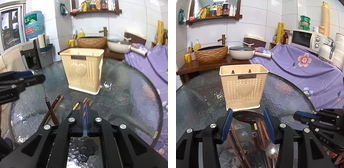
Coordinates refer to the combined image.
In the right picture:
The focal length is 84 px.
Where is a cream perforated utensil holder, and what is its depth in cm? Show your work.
Position in the image: (244, 84)
Opposite edges: (222, 88), (264, 86)
Apparent span = sqrt((264 - 222)^2 + (88 - 86)^2) = 42 px
Physical span: about 13.0 cm
Distance from the camera = focal length * physical span / apparent span = 84 * 13.0 / 42 = 26.0 cm
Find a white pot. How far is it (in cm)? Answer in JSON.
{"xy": [241, 52], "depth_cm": 75.9}
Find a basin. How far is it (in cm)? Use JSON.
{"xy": [211, 53], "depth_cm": 68.4}
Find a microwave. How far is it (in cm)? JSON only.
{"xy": [307, 38], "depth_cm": 64.9}
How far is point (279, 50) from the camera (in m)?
0.981
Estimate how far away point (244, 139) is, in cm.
21.9
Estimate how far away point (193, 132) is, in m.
0.063
